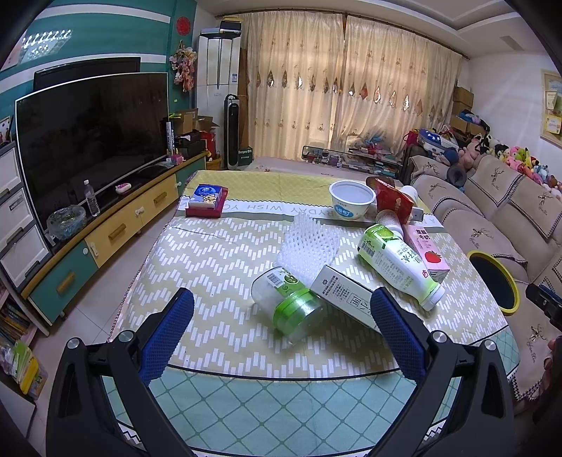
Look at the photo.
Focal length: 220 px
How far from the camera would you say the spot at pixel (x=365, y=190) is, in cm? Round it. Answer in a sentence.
In camera coordinates, the spot at pixel (x=365, y=190) has a depth of 43 centimetres.
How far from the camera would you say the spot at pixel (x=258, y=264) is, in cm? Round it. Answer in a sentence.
In camera coordinates, the spot at pixel (x=258, y=264) has a depth of 31 centimetres.
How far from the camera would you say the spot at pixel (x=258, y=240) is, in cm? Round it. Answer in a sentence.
In camera coordinates, the spot at pixel (x=258, y=240) has a depth of 36 centimetres.
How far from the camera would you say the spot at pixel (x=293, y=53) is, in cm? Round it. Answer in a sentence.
In camera coordinates, the spot at pixel (x=293, y=53) has a depth of 211 centimetres.
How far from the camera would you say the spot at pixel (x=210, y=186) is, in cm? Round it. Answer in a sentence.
In camera coordinates, the spot at pixel (x=210, y=186) has a depth of 45 centimetres.
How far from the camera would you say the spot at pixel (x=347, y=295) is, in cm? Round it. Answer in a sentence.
In camera coordinates, the spot at pixel (x=347, y=295) has a depth of 20 centimetres.
